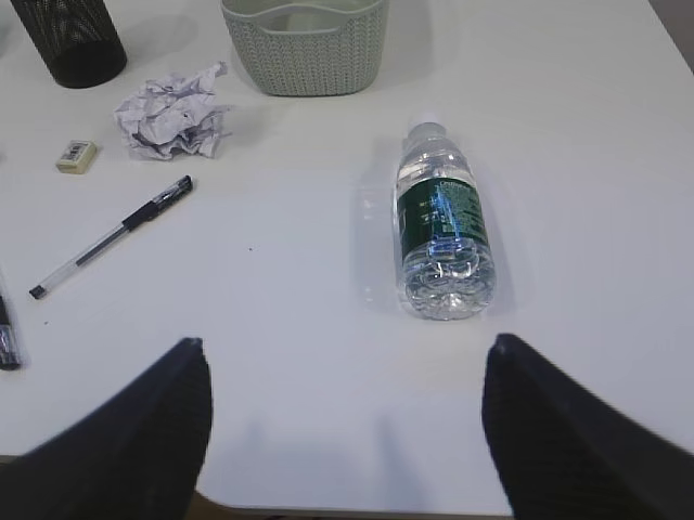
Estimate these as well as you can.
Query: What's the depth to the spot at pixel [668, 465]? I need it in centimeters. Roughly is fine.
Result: 7
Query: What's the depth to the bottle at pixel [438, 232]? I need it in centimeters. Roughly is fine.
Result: 34
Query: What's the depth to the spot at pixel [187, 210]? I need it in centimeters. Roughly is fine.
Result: 45
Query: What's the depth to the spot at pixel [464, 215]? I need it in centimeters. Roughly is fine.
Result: 35
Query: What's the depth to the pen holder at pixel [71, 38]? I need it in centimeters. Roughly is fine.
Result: 52
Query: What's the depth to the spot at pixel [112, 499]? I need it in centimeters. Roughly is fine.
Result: 7
